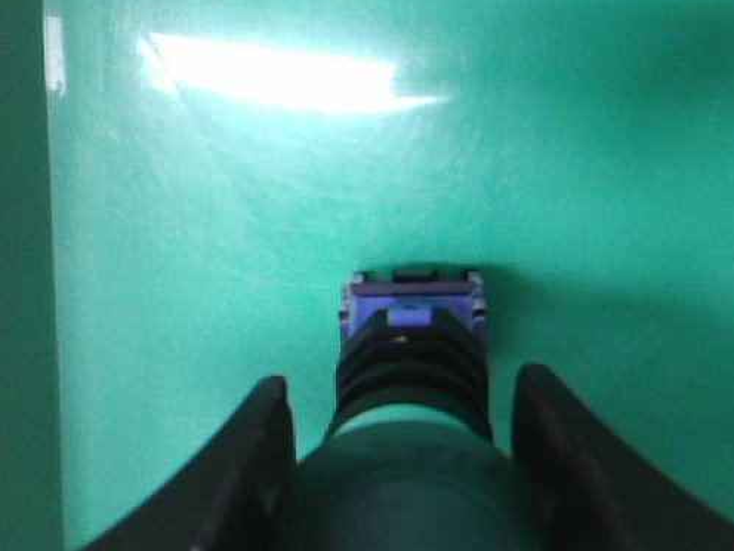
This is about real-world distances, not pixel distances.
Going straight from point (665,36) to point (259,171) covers 94 mm.
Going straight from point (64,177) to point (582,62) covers 123 mm.
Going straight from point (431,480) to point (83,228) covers 121 mm.
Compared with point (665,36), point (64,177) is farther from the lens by 28 mm.
